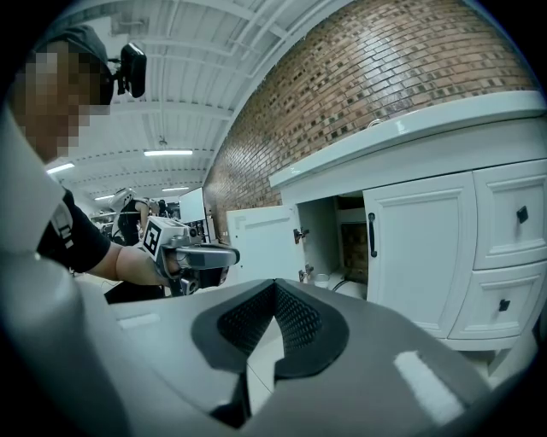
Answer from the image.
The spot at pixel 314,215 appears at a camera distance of 0.63 metres.
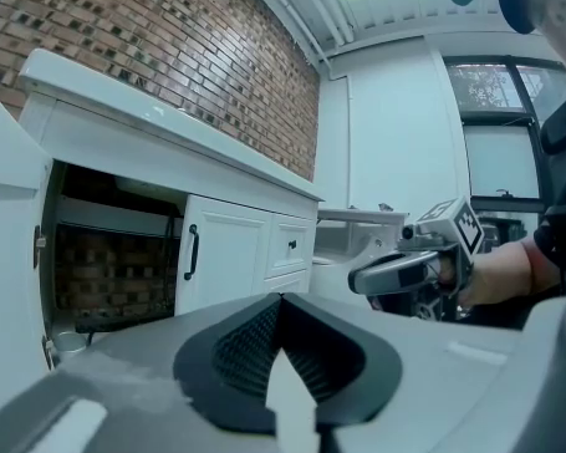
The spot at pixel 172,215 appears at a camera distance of 0.64 metres.
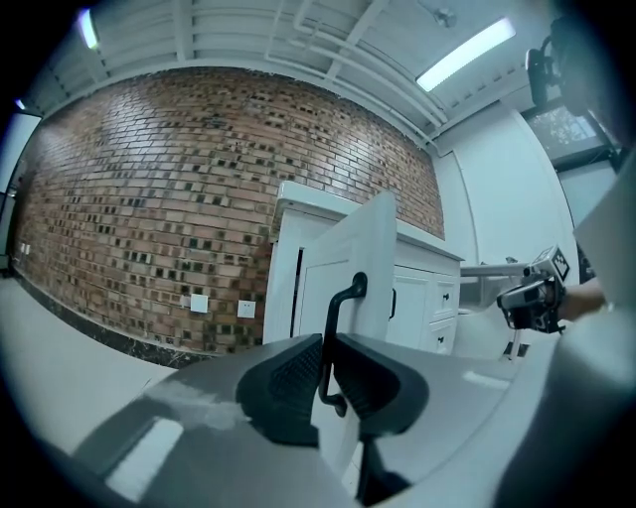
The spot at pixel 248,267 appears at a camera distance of 0.73 metres.
